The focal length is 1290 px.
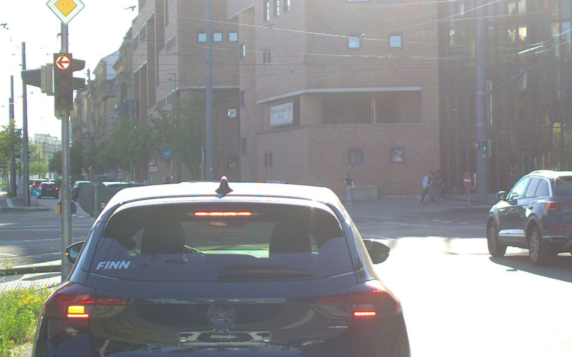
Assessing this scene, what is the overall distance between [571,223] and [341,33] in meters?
55.5

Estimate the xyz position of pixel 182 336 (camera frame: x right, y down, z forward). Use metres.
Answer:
(-0.43, 0.65, 5.34)

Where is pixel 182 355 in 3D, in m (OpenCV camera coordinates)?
(-0.43, 0.74, 5.38)

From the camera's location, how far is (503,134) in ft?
248

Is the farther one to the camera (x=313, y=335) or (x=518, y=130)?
(x=518, y=130)

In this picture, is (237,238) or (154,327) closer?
(154,327)

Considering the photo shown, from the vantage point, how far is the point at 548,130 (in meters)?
78.9

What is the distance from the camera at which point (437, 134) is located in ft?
244

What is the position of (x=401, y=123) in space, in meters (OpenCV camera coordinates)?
(6.70, -3.20, 74.53)

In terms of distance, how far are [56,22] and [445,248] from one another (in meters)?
10.9

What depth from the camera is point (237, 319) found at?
527 cm

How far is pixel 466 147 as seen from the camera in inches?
2931

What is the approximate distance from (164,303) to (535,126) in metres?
68.9

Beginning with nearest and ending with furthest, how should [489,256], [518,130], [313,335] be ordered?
[313,335], [489,256], [518,130]

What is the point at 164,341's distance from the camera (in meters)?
5.37

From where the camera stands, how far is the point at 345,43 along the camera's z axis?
245 ft

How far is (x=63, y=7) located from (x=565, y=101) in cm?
5695

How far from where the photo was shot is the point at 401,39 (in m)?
74.6

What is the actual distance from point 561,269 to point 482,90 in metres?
54.4

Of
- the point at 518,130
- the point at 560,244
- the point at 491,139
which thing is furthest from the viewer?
the point at 518,130

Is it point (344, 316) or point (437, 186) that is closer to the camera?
point (344, 316)

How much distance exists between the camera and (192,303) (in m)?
5.34

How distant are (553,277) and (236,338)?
14.3 metres
